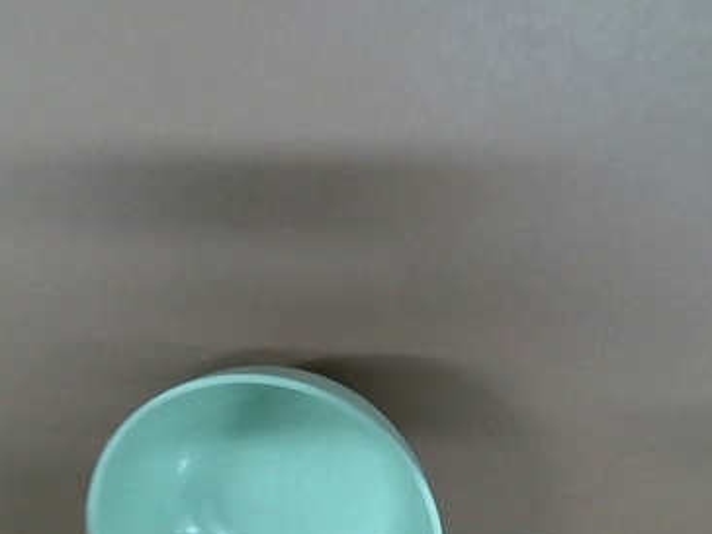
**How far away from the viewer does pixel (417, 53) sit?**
It's 28.6 centimetres away.

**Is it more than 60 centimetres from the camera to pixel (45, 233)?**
no

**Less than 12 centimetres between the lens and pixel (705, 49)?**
no

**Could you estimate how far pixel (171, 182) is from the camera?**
Somewhere near 30.8 centimetres.

